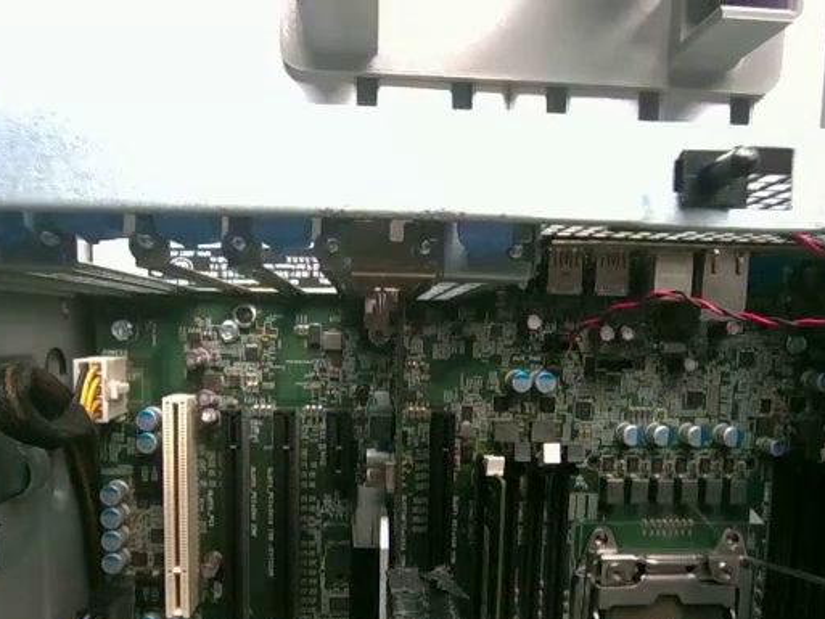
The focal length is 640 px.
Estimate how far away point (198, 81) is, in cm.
25.4
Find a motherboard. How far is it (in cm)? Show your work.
Position in the image: (537, 459)
Edges: (102, 462), (771, 472)
Apparent size = sqrt((771 - 102)**2 + (472 - 462)**2) = 669 px
Actual size ~ 27.3 cm
Depth = focal length * actual size / apparent size = 640 * 27.3 / 669 = 26.1 cm
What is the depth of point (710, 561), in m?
0.260
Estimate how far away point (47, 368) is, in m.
0.227
